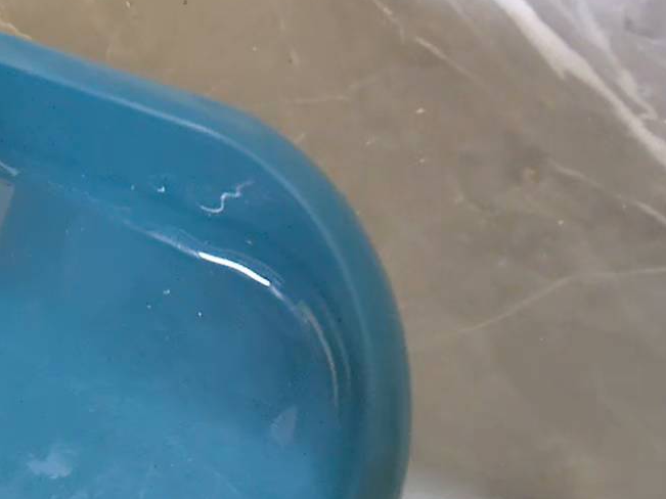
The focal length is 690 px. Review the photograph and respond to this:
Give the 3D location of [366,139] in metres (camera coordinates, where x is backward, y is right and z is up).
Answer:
(-0.182, 0.006, 0.025)

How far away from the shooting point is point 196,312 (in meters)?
0.175

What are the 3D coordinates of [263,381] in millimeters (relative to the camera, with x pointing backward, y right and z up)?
(-171, -18, -31)

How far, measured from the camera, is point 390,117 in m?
0.183

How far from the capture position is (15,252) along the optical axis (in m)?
0.180

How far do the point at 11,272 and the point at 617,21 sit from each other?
0.157m

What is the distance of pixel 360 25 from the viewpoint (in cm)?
18.7

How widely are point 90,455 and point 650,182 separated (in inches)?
5.57

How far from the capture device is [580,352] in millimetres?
171

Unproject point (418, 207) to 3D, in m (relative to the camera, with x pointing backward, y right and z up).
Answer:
(-0.178, 0.018, 0.009)

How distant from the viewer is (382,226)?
178mm

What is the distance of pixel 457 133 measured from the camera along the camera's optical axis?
0.594ft

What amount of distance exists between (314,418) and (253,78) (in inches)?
3.28

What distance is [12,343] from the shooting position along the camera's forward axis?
0.176m

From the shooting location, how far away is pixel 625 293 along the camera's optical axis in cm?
17.3

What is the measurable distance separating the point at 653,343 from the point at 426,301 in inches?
1.76

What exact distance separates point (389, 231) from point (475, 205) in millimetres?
19
